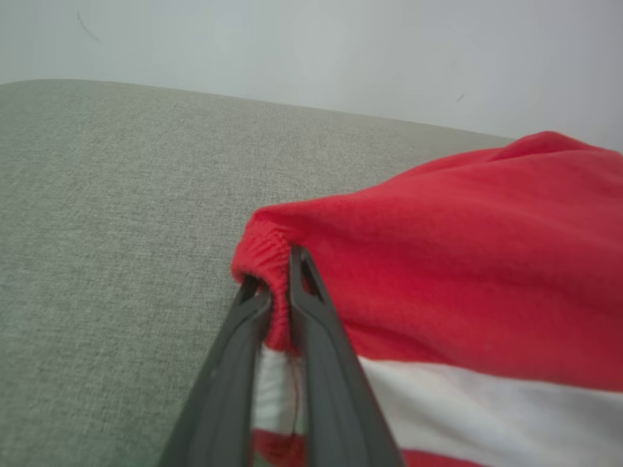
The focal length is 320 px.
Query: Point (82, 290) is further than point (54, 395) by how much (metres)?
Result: 0.025 m
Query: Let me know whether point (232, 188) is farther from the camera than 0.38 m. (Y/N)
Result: N
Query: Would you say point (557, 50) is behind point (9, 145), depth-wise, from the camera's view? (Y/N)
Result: Y
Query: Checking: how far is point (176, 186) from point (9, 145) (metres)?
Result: 0.126 m
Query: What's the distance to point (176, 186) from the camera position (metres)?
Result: 0.175 m
